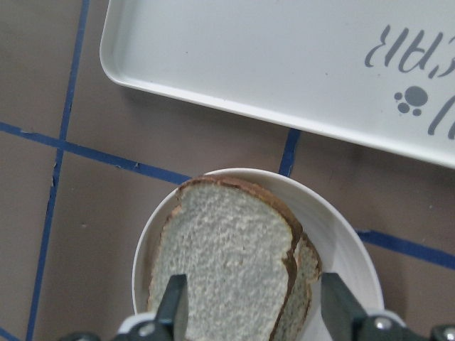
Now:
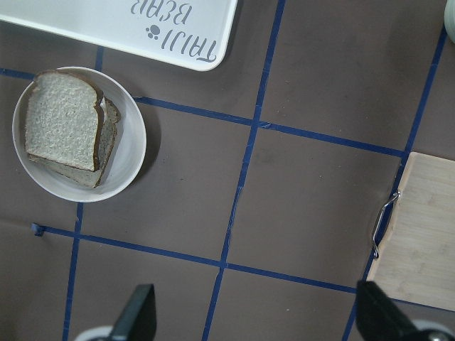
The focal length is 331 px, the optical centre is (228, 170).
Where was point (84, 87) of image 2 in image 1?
[268, 218]
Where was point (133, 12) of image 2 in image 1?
[369, 64]
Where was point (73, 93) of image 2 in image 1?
[244, 226]
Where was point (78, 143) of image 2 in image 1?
[239, 322]
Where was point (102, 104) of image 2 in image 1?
[295, 251]
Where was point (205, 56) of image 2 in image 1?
out of view
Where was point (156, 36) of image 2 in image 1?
[417, 109]
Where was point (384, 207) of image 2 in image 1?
out of view
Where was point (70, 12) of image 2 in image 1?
[247, 72]
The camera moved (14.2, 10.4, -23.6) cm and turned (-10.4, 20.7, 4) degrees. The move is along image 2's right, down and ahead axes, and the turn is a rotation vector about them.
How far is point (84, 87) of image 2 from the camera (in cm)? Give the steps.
Same point in image 1: (268, 218)
Lens distortion: small
With the camera's turn undone = (268, 218) rotated by (10.4, -20.7, -4) degrees = (148, 159)
Disparity in y = 159 - 87 = 72 px
Pixels from centre = 159 - 170 = -11 px
Depth = (focal length × move down - pixels from centre × move ahead) / disparity = (331 × 10.4 - (-11) × (-23.6)) / 72 = (3442.4 - 259.6) / 72 = 3182.8 / 72 = 44.2 cm
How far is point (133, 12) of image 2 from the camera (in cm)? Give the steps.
Same point in image 1: (369, 64)
Lens distortion: small
With the camera's turn undone = (369, 64) rotated by (10.4, -20.7, -4) degrees = (237, -1)
Disparity in x = 237 - 133 = 104 px
Pixels from centre = 237 - 228 = 9 px
Depth = (focal length × move right - pixels from centre × move ahead) / disparity = (331 × 14.2 - 9 × (-23.6)) / 104 = (4700.2 - (-212.4)) / 104 = 4912.6 / 104 = 47.2 cm
